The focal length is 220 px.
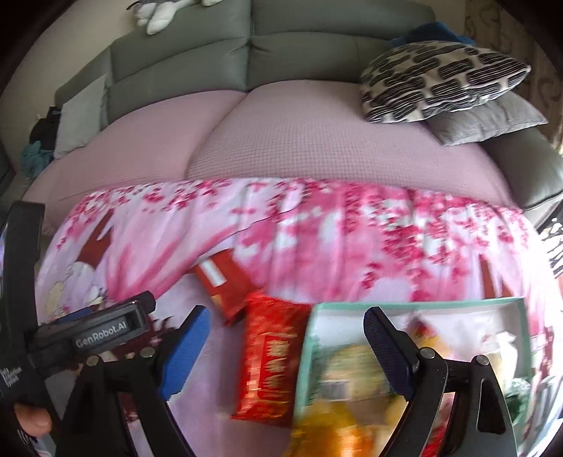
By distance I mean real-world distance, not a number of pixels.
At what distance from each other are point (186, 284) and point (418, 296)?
249mm

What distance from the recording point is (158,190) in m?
0.304

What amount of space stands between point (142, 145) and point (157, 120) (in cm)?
16.2

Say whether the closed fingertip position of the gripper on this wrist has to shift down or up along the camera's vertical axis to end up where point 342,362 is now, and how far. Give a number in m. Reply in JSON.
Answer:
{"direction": "down", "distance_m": 0.054}

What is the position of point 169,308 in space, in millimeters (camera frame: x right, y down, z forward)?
(-125, 65, 202)

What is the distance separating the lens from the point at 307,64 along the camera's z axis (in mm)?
541

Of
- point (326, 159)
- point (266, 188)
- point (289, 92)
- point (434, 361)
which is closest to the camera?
point (434, 361)

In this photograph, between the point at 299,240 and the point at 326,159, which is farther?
the point at 326,159

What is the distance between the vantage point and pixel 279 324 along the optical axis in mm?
175

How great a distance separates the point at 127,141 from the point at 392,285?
71.7cm

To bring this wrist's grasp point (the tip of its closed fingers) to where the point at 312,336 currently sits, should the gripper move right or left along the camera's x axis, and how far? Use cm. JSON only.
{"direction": "right", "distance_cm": 2.0}

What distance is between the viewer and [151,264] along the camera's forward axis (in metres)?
0.230

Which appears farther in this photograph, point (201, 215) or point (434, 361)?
point (201, 215)

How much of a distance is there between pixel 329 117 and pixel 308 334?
1.291 feet

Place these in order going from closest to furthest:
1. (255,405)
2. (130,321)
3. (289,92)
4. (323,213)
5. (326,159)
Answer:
(130,321) < (255,405) < (323,213) < (326,159) < (289,92)

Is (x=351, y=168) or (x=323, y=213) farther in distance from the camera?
(x=351, y=168)

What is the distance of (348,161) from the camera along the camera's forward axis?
310 mm

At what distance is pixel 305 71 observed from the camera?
1.846ft

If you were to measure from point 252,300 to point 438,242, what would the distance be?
0.232 meters

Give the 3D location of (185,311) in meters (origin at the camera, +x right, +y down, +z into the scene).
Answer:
(-0.103, 0.066, 0.200)

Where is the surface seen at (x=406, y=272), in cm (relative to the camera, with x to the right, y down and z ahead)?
(13.1, 2.7, 20.7)

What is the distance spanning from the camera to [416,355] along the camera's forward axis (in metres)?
0.068

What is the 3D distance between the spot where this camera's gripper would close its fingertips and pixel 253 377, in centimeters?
7.4

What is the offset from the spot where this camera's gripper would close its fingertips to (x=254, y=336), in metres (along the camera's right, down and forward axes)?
(-0.026, 0.035, 0.034)

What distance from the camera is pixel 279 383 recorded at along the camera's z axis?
0.490 ft

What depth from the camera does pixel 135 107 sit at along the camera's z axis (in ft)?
2.067

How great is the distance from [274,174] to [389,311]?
24.7 centimetres
